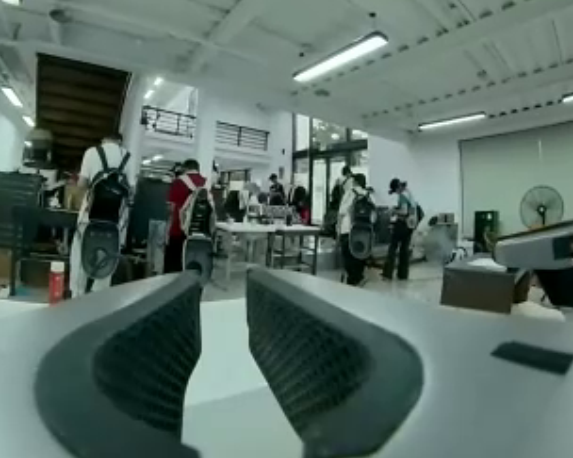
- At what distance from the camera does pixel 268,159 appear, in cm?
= 488.2
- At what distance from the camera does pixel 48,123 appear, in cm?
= 283.0
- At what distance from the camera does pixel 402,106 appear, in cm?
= 451.6
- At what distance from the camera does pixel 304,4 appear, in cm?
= 195.8
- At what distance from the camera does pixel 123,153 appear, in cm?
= 197.3
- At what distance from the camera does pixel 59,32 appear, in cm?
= 174.0
